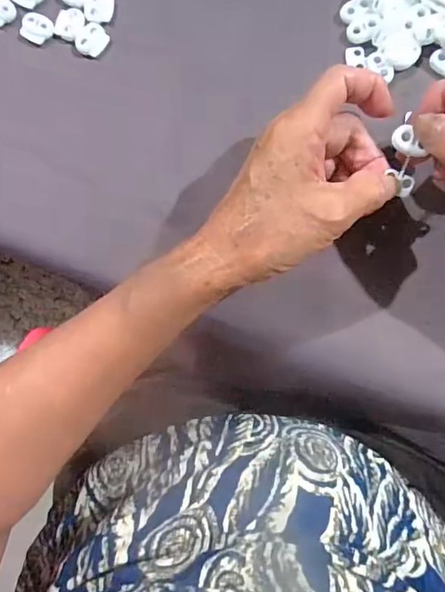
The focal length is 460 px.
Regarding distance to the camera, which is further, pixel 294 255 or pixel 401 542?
pixel 401 542

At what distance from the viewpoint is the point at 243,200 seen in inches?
9.02

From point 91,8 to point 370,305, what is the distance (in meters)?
0.27

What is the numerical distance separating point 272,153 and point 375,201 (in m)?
0.06

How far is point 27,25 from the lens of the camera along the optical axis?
12.35 inches

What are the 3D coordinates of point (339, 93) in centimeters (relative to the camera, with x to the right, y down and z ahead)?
(6.0, -10.5, 23.8)

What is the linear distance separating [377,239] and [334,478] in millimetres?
150

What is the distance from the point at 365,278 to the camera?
0.29 metres

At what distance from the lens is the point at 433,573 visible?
261 millimetres

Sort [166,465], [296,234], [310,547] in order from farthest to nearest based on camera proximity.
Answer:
[166,465]
[310,547]
[296,234]

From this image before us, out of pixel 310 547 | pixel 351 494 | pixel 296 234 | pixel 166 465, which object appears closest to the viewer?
pixel 296 234

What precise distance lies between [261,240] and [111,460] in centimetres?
20.1

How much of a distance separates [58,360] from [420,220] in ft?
0.77

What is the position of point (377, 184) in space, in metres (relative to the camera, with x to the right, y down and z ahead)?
(0.080, -0.058, 0.238)

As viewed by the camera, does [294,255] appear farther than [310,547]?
No

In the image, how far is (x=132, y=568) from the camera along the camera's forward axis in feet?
0.84

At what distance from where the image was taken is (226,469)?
28.9 cm

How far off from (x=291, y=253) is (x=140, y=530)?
182mm

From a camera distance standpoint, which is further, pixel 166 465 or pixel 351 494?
pixel 166 465

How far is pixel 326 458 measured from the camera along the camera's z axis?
0.29m

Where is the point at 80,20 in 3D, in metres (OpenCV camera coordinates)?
(-0.096, -0.187, 0.313)

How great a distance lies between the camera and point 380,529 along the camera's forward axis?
267 mm

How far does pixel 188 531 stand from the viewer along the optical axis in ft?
0.84
